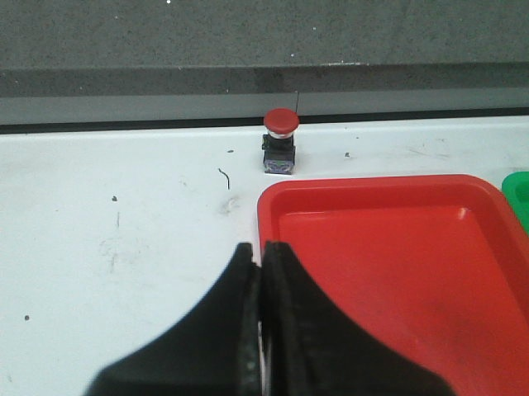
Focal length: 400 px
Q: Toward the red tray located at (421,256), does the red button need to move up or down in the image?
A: Down.
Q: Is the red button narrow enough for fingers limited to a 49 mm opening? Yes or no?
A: Yes.
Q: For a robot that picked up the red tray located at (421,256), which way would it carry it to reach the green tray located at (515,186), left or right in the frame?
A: Right.
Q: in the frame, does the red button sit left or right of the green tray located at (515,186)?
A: Left.
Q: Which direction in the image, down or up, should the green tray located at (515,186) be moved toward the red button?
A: Up.
